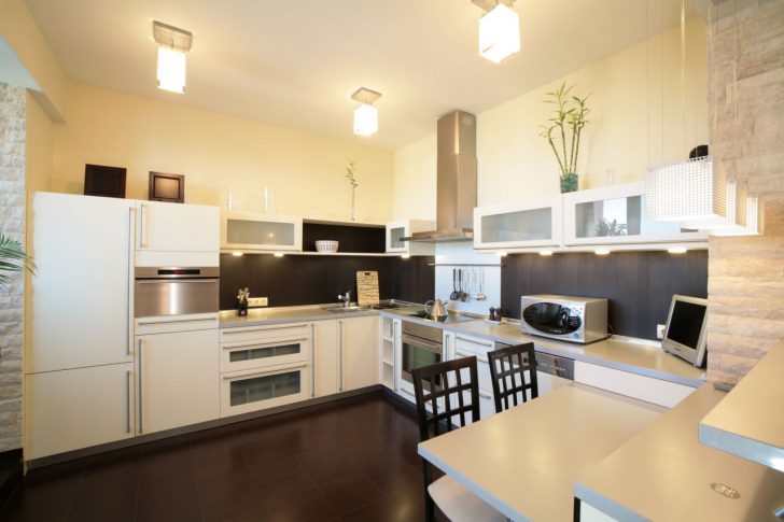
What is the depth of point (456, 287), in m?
3.714
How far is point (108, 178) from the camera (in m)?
2.840
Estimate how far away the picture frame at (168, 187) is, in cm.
305.5
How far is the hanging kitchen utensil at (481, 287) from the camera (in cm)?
346.3
